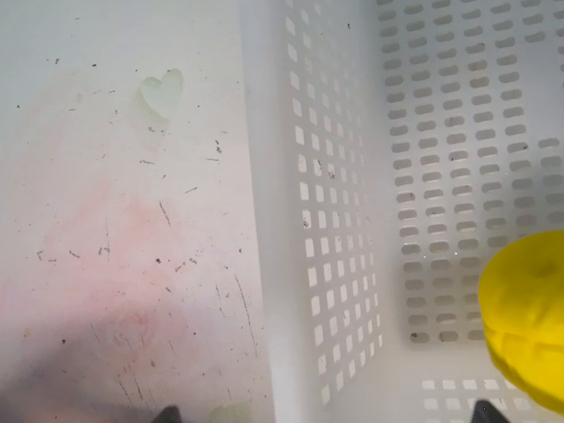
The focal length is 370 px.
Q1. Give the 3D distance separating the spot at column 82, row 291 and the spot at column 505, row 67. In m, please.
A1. 0.320 m

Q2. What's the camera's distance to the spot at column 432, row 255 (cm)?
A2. 21.5 cm

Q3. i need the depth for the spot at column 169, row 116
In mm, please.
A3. 281 mm

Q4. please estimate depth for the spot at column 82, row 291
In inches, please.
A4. 11.6 in

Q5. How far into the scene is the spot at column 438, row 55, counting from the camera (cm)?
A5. 21.8 cm

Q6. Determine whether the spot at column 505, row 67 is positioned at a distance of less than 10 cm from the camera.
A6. no

